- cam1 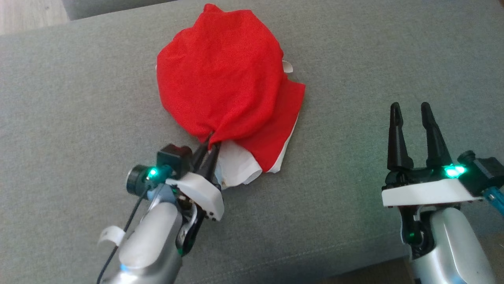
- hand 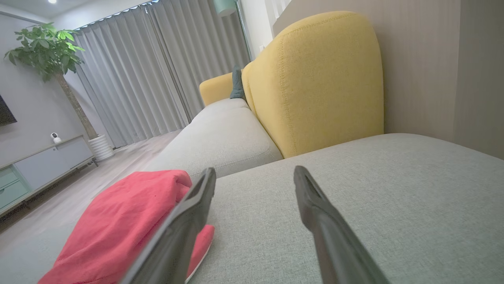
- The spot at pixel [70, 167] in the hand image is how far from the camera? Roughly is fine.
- 2.3 metres.
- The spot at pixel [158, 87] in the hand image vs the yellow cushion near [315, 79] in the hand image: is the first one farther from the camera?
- Yes.
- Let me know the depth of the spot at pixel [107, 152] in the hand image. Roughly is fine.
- 3.0 metres.
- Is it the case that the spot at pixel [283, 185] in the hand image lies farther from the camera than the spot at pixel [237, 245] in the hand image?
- Yes.
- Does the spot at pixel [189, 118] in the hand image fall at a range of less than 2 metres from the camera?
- No.
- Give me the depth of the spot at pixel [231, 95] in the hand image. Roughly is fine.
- 2.4 metres.
